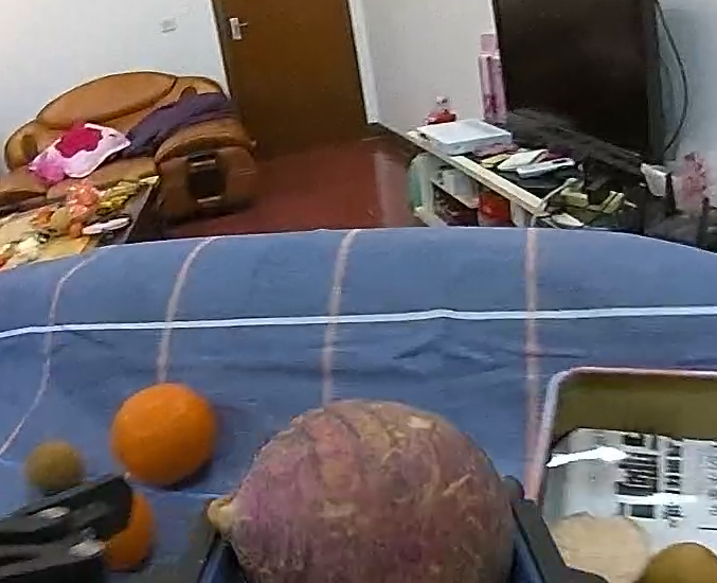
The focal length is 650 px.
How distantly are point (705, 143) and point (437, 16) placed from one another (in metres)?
1.83

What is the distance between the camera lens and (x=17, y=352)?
14.35 inches

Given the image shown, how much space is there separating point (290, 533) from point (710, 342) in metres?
0.21

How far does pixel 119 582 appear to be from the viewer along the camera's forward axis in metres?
0.21

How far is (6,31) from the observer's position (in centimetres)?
355.0

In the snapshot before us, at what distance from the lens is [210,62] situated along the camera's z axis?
403.1cm

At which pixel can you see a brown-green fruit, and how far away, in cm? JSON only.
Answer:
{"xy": [682, 582], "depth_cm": 15.7}

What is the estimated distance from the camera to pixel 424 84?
3.32 meters

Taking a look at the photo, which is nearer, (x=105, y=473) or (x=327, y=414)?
(x=327, y=414)

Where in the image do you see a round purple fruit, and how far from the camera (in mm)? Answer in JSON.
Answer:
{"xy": [375, 534], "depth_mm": 88}

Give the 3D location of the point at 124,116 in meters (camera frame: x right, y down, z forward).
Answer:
(-1.356, -1.038, 3.531)

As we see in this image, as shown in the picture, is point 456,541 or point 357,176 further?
point 357,176

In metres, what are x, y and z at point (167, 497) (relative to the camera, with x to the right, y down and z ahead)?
(-0.082, 0.087, 0.260)

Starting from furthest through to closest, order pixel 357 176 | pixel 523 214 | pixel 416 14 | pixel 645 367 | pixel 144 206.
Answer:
pixel 357 176
pixel 416 14
pixel 144 206
pixel 523 214
pixel 645 367

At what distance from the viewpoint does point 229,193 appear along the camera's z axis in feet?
10.75

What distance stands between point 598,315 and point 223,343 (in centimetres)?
17.3

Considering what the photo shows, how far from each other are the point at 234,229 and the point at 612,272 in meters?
2.99

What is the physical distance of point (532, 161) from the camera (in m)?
1.76

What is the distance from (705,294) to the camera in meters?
0.24
